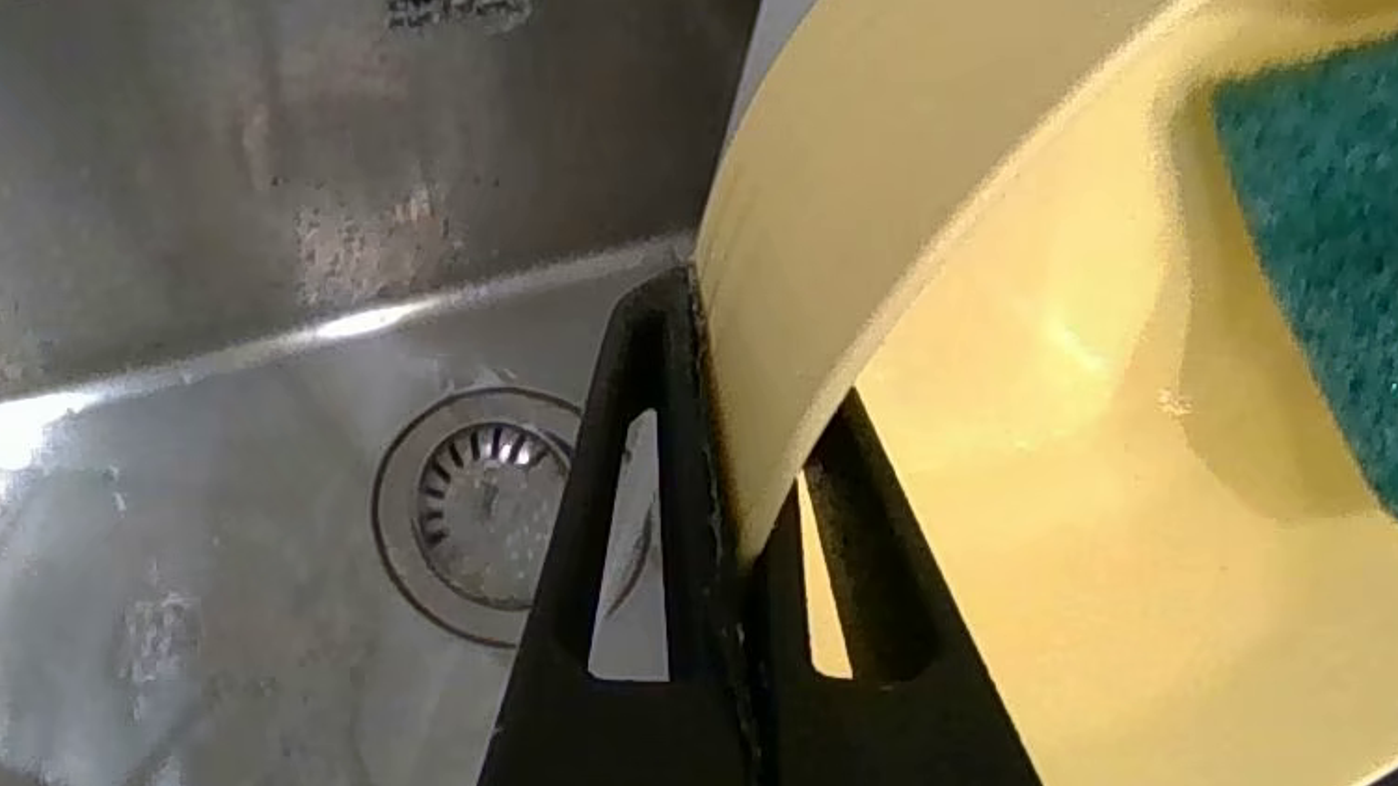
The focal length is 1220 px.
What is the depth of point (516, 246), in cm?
54.3
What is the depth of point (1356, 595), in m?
0.155
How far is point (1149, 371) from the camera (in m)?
0.171
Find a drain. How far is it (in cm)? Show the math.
Position in the image: (477, 462)
Edges: (430, 617), (498, 388)
Apparent span = √((498 − 430)² + (617 − 388)²) = 239 px
Physical span ≈ 10.6 cm
Distance = focal length × physical span / apparent span = 1220 × 10.6 / 239 = 54.1 cm
